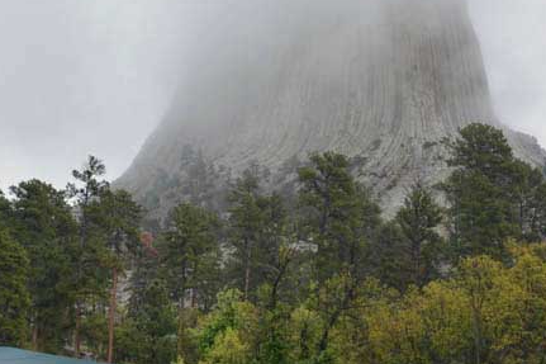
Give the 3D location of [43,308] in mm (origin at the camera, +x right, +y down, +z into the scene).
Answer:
(-21521, 12026, 80479)

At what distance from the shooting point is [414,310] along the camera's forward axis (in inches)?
2413

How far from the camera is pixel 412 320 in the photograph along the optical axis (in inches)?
2372

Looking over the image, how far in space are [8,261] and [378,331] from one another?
3194 centimetres

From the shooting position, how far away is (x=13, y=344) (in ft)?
229

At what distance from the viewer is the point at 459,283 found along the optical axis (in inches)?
2508

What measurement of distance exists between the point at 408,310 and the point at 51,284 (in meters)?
36.5

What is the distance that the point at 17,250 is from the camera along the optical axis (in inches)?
2864

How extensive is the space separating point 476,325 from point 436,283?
7196 millimetres

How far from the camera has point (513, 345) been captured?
57546 millimetres

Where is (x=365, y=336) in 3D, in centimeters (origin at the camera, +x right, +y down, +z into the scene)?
(695, 1157, 6083)

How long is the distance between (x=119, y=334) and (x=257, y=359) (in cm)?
4941

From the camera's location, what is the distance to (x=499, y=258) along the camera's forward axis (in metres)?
76.2

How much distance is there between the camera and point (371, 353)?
198ft

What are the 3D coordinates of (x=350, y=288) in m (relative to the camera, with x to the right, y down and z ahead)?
(3.39, 4.64, 35.47)

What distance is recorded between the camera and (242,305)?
36900 mm

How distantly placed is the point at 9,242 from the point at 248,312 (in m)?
43.9

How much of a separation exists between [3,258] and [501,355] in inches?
1629
